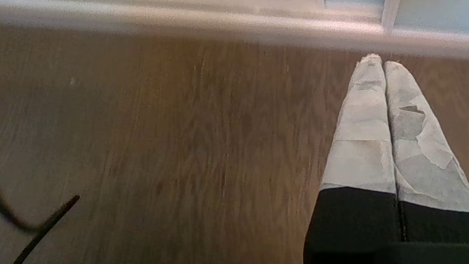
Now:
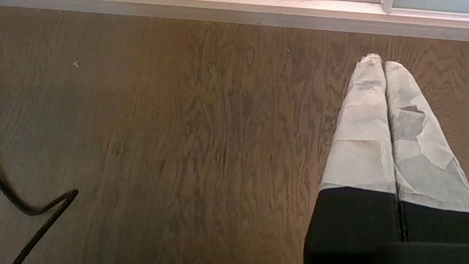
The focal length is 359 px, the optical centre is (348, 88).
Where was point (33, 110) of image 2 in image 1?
[29, 129]
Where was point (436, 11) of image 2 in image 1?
[438, 30]
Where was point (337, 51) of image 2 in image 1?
[337, 70]
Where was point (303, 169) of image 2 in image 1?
[303, 190]
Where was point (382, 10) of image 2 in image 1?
[383, 28]
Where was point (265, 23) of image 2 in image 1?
[264, 40]
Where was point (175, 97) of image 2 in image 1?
[173, 116]
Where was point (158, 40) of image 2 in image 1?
[156, 58]
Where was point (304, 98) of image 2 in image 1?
[304, 117]
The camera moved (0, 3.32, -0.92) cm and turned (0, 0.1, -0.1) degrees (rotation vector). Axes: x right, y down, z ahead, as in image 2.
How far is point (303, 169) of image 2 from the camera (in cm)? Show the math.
Match in image 1: (303, 190)
Lens distortion: small
Without the rotation = (303, 190) rotated by (0, -0.1, 0.1) degrees = (302, 190)
Disparity in y = 190 − 169 = 21 px
Pixels from centre = 190 − 88 = 102 px
Depth = (focal length × move down − pixels from centre × move ahead) ÷ disparity = (359 × 3.32 − 102 × (-0.92)) ÷ 21 = (1191.88 − (-93.84)) ÷ 21 = 1285.72 ÷ 21 = 61.2 cm
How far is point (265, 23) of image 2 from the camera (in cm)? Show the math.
Match in image 1: (264, 40)
Lens distortion: small
Without the rotation = (264, 40) rotated by (0, -0.1, 0.1) degrees = (263, 40)
Disparity in y = 40 − 23 = 17 px
Pixels from centre = 40 − 88 = -48 px
Depth = (focal length × move down − pixels from centre × move ahead) ÷ disparity = (359 × 3.32 − (-48) × (-0.92)) ÷ 17 = (1191.88 − 44.16) ÷ 17 = 1147.72 ÷ 17 = 67.5 cm
